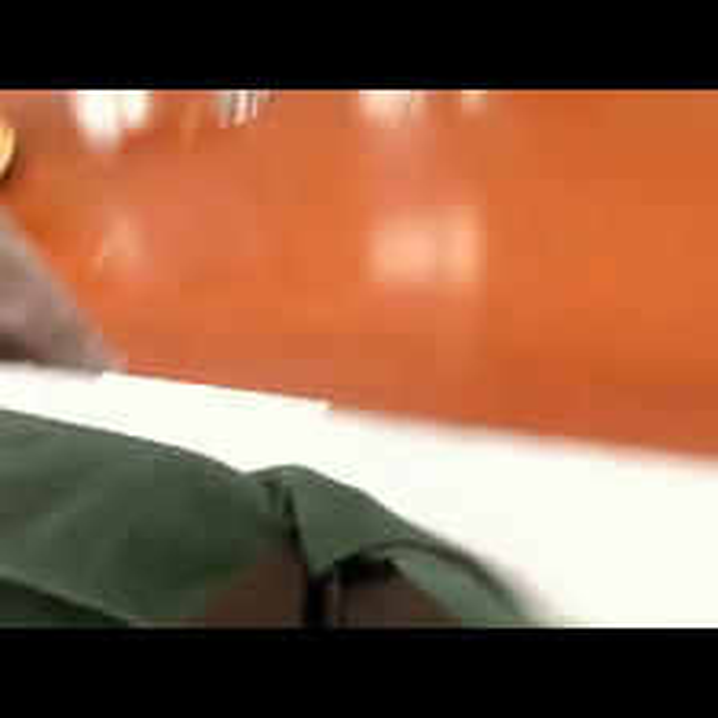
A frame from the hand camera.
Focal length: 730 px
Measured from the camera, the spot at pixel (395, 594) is 14 centimeters away.
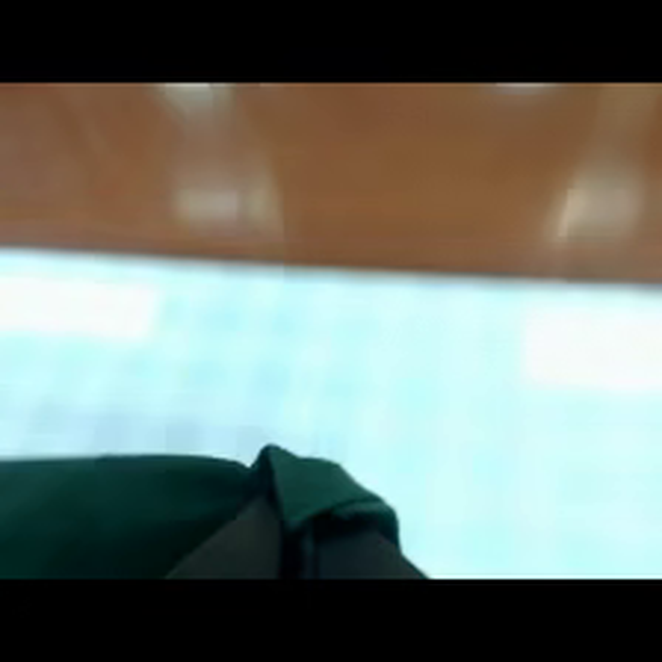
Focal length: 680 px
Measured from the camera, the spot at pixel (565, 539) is 58 centimeters away.
